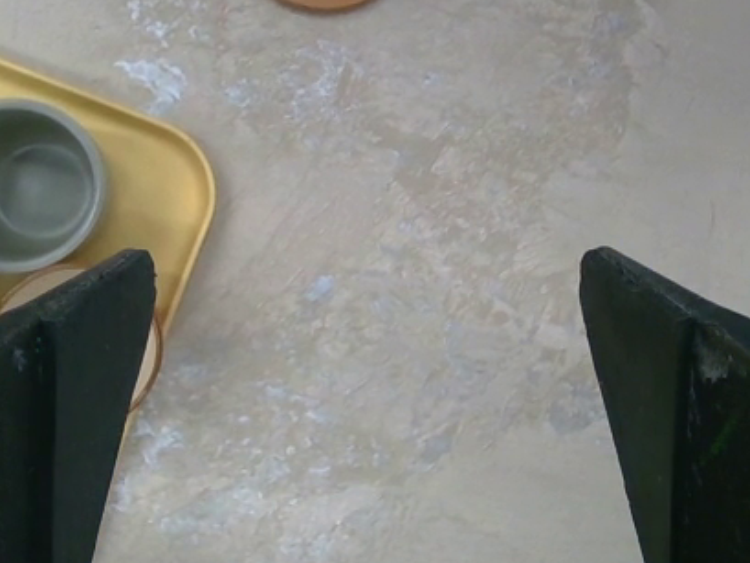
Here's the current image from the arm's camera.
Q1. In this picture, how far from the camera is the small grey cup seen at (x=11, y=186) in centimeters?
A1. 31.3 cm

Q2. Identify whether the small grey cup seen at (x=11, y=186) is left or right of the gripper in the image.
A2. Left

